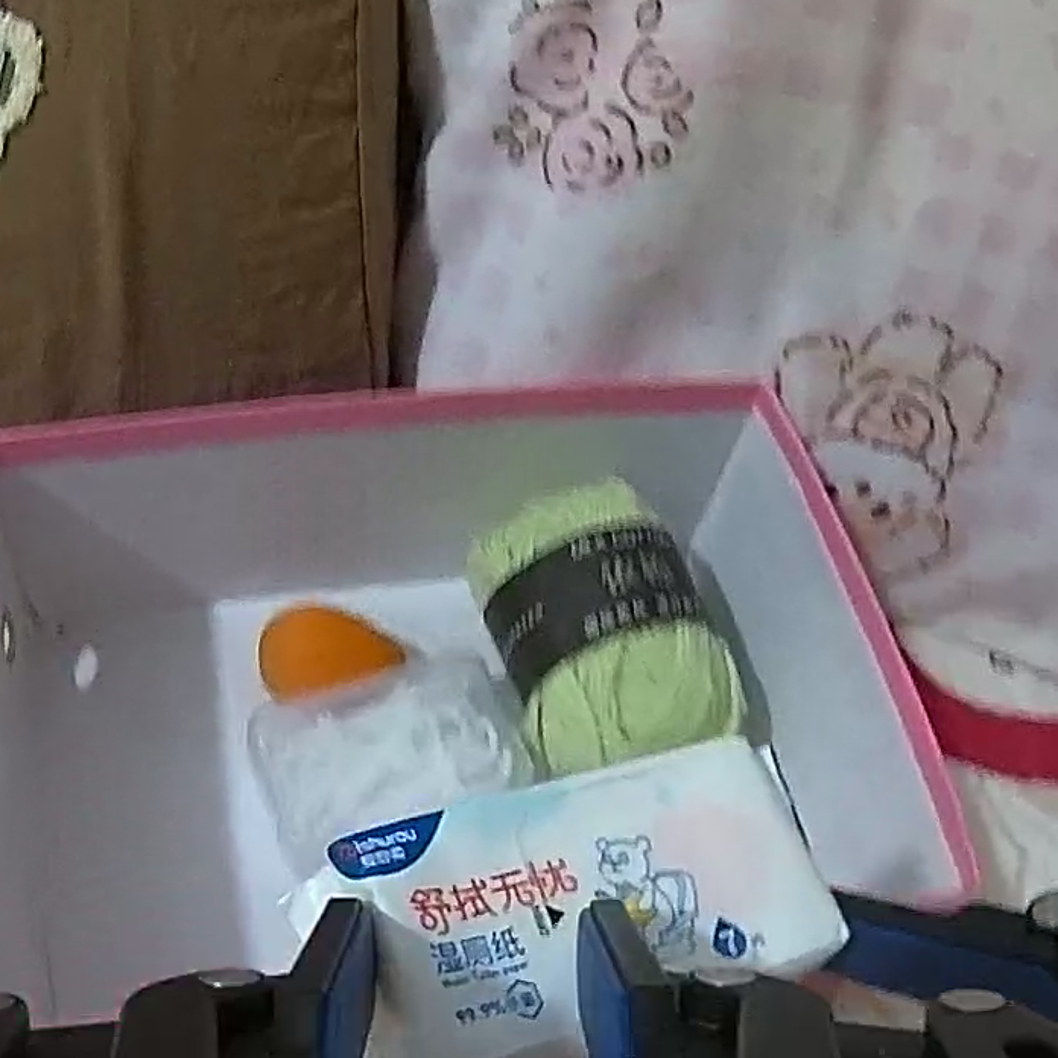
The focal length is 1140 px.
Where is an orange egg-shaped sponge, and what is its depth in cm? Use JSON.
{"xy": [315, 646], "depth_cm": 39.9}
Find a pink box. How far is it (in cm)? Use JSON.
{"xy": [129, 557], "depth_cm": 40.2}
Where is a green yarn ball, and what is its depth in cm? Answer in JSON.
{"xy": [662, 687], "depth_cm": 36.8}
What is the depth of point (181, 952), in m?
0.37
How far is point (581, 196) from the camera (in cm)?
36.4
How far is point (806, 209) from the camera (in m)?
0.37
